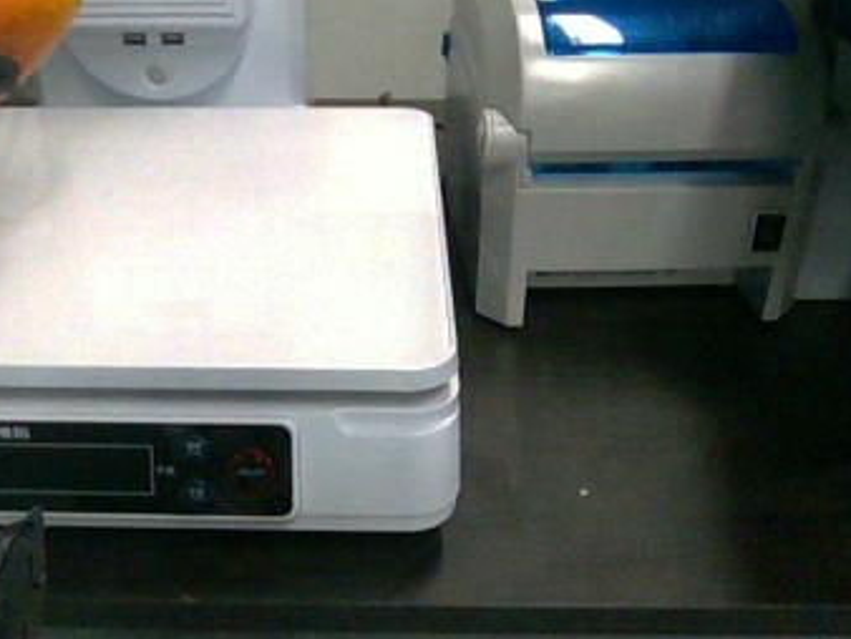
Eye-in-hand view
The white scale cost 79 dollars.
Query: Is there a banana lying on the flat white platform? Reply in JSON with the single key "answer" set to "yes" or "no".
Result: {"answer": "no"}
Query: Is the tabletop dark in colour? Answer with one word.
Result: Yes
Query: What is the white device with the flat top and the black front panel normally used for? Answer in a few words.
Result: Weighing things
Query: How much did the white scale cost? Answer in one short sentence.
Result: The white scale cost 79 dollars.
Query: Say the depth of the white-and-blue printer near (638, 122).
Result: 49.5 cm
